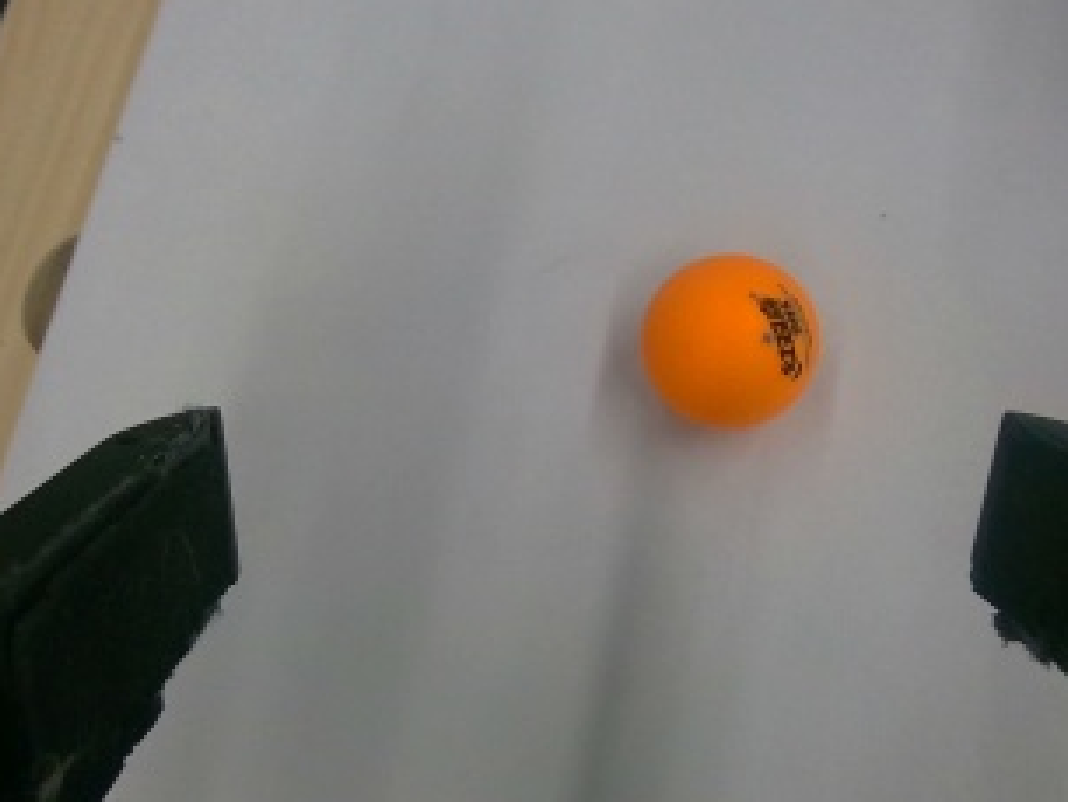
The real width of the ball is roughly 1.5 in.
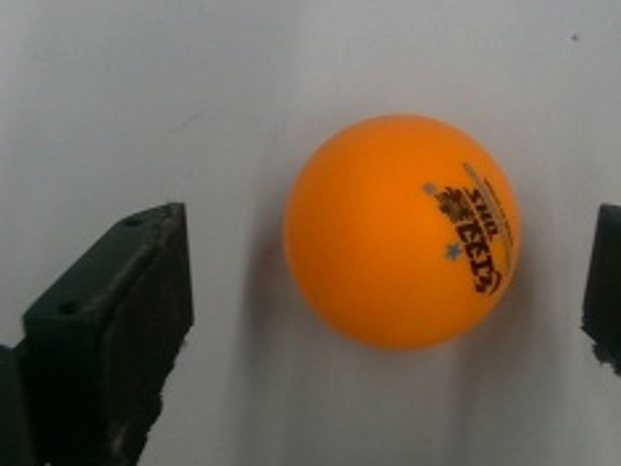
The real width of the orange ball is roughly 1.5 in.
